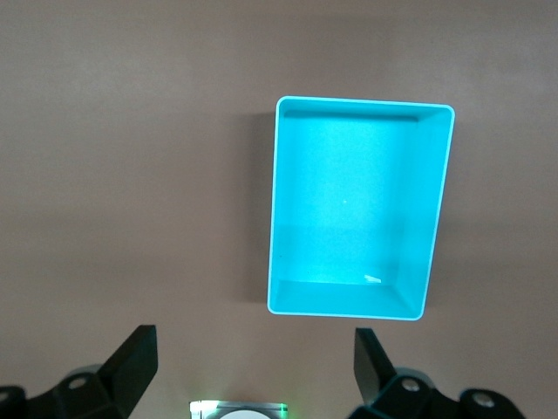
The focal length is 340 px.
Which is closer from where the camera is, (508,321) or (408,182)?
(408,182)

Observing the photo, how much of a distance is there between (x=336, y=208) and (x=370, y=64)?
0.770ft

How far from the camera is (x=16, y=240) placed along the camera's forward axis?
1.951ft

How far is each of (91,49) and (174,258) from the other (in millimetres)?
363

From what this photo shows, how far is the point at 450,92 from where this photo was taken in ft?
1.740

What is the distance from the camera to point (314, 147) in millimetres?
555

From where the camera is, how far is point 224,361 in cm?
64.7

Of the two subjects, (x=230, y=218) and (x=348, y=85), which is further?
(x=230, y=218)

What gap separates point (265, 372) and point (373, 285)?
26.9cm

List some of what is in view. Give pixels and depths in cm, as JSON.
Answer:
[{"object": "bin", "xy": [435, 209], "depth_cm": 49.3}]

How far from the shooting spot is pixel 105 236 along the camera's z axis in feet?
1.943

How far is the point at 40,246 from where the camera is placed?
0.597 meters

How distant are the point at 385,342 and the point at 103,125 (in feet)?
2.064

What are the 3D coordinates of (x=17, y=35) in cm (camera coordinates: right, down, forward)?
(-40.7, -27.1, 51.8)

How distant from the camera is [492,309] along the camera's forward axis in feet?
2.013

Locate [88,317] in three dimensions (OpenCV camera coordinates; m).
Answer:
(-0.362, 0.200, 0.629)

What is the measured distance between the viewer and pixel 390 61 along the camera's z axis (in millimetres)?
521

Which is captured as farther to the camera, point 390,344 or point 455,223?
point 390,344
